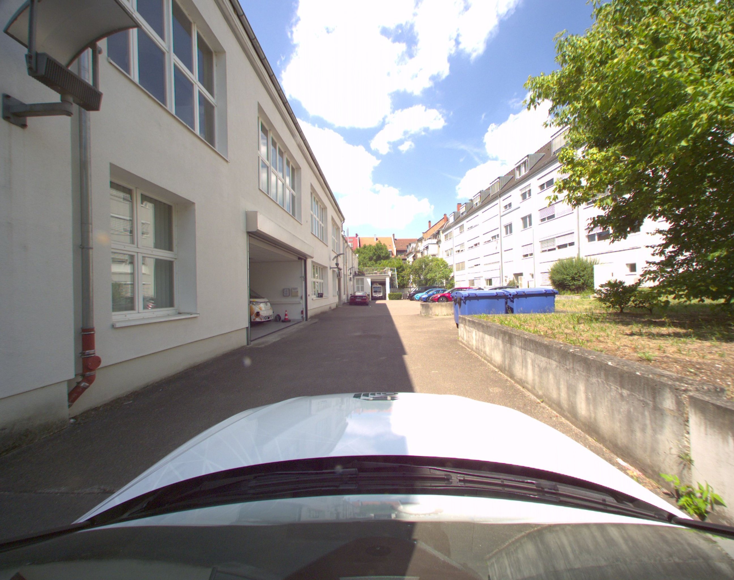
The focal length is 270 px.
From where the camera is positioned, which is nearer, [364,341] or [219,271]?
[219,271]

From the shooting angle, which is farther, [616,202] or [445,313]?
[445,313]

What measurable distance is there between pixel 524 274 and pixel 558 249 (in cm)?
484

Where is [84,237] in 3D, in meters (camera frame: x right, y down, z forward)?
(-3.70, -0.64, 3.53)

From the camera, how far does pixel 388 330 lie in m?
10.1

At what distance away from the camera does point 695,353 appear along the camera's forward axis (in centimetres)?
265

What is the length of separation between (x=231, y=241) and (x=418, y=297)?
28835 mm

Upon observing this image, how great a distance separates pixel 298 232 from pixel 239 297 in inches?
248

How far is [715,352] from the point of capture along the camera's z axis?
254 cm

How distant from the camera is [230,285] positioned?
7.01 meters

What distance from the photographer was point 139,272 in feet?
15.7

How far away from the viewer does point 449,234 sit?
52.1 metres

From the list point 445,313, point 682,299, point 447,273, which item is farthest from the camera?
point 447,273

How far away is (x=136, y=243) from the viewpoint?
4765mm

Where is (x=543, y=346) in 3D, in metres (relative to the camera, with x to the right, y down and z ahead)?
(2.13, 0.72, 3.41)

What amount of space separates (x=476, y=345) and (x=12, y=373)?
6605 mm

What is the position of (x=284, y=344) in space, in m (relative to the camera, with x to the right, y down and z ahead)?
(-2.49, 1.56, 7.78)

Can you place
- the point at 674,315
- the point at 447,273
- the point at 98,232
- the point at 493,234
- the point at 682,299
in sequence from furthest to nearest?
the point at 447,273
the point at 493,234
the point at 674,315
the point at 682,299
the point at 98,232

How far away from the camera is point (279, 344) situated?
771 cm

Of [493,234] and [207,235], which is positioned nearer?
[207,235]

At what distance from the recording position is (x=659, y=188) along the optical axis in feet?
14.9

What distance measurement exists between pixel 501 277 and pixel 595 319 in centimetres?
3110

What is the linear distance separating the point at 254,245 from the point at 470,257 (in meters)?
38.6
